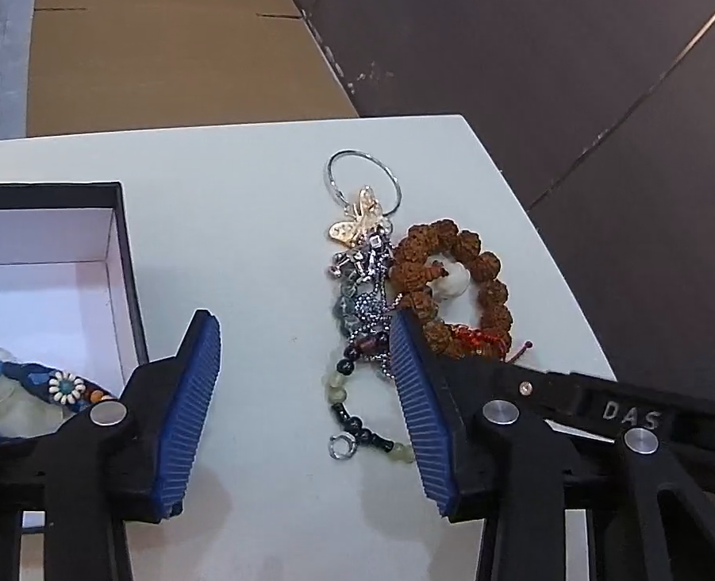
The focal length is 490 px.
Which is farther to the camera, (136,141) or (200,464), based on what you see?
(136,141)

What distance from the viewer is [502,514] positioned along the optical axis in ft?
0.215

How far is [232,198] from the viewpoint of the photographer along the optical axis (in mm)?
251

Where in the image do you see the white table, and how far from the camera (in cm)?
(271,524), 19.0 cm

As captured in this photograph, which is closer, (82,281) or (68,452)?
(68,452)

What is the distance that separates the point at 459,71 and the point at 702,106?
447mm

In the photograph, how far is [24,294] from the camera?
0.573 feet

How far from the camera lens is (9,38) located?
693 mm

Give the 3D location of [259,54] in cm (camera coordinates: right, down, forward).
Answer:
(-21.7, -52.6, 98.8)

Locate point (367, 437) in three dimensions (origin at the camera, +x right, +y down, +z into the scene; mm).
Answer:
(6, 70, 224)

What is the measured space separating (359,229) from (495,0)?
2.143 feet

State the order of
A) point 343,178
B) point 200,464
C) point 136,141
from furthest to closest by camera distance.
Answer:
point 343,178, point 136,141, point 200,464

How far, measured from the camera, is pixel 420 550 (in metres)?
0.213

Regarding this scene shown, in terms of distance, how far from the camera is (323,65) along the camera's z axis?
1.066m

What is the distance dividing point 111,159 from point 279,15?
107.7 centimetres

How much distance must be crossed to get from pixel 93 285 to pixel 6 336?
0.154ft

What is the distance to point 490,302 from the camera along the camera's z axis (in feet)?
0.949

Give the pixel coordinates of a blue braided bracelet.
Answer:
[16, 375]

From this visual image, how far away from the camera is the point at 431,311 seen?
0.251m

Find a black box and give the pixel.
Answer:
(134, 277)
